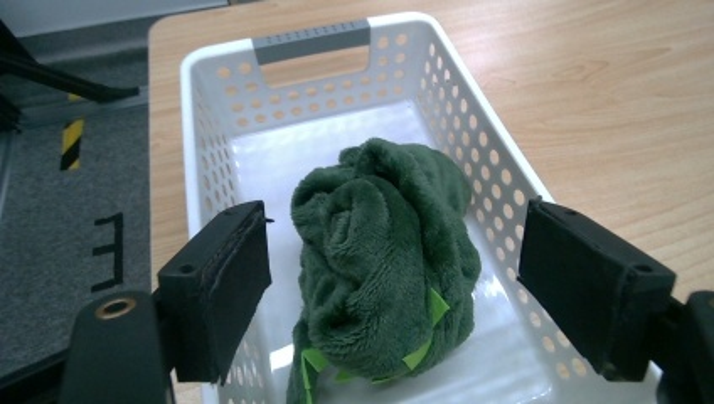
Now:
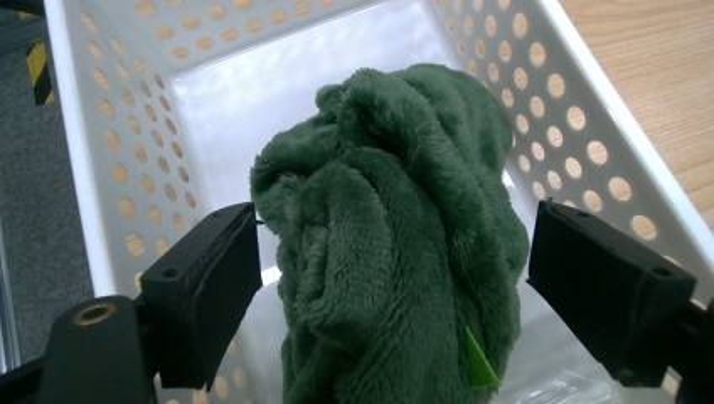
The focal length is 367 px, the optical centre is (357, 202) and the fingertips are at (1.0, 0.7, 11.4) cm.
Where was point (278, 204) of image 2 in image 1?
[312, 211]
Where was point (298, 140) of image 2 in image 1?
[330, 172]
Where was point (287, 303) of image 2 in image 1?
[308, 282]
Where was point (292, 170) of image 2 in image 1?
[323, 189]
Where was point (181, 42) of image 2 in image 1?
[244, 116]
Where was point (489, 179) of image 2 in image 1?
[452, 214]
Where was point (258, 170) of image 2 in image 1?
[301, 188]
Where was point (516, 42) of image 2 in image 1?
[471, 133]
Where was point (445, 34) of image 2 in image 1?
[428, 130]
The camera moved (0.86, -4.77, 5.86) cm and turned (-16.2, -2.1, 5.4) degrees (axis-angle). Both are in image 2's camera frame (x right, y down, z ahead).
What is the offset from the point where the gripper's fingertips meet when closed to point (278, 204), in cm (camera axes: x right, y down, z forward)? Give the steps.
In image 1: (312, 211)
Lens distortion: small
With the camera's turn undone = (312, 211) rotated by (16.2, 2.1, -5.4) degrees = (321, 109)
Parallax in y = 109 - 204 = -95 px
Pixels from centre = 109 - 202 = -93 px
Depth = (focal length × move down - pixels from centre × move ahead) / parallax = (367 × (-4.77) - (-93) × 5.86) / (-95) = (-1750.59 - (-544.98)) / (-95) = -1205.61 / (-95) = 12.7 cm
Right of the camera = (x - centre x) × depth / focal length = (278 - 357) × 12.7 / 367 = -2.7 cm
Down from the camera = (y - centre y) × depth / focal length = (204 - 202) × 12.7 / 367 = 0.1 cm
From the fingertips = (right, down, depth) - fingertips = (-2.7, 0.1, 12.7) - (1.0, 0.7, 11.4) = (-3.7, -0.6, 1.3) cm
Is that point where the fingertips would close? maybe
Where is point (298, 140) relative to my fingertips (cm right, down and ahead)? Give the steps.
In image 1: (330, 172)
Lens distortion: small
With the camera's turn undone = (330, 172) rotated by (16.2, 2.1, -5.4) degrees = (334, 65)
Parallax in y = 65 - 140 = -75 px
Pixels from centre = 65 - 202 = -137 px
Depth = (focal length × move down - pixels from centre × move ahead) / parallax = (367 × (-4.77) - (-137) × 5.86) / (-75) = (-1750.59 - (-802.82)) / (-75) = -947.77 / (-75) = 12.6 cm
Right of the camera = (x - centre x) × depth / focal length = (298 - 357) × 12.6 / 367 = -2.0 cm
Down from the camera = (y - centre y) × depth / focal length = (140 - 202) × 12.6 / 367 = -2.1 cm
From the fingertips = (right, down, depth) - fingertips = (-2.0, -2.1, 12.6) - (1.0, 0.7, 11.4) = (-3.0, -2.8, 1.2) cm
Is that point where the fingertips would close? no
